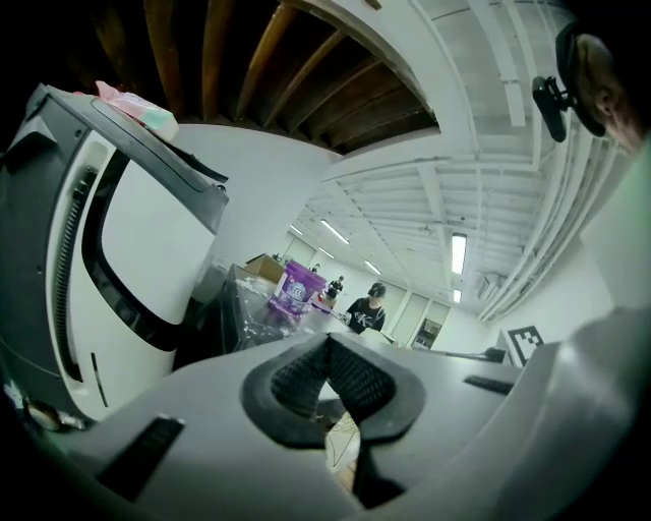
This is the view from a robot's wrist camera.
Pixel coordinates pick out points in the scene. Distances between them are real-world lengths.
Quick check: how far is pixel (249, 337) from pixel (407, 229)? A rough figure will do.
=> about 3.1 meters
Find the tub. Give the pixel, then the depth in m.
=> (298, 287), 0.5 meters
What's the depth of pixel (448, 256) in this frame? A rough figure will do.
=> about 2.3 meters
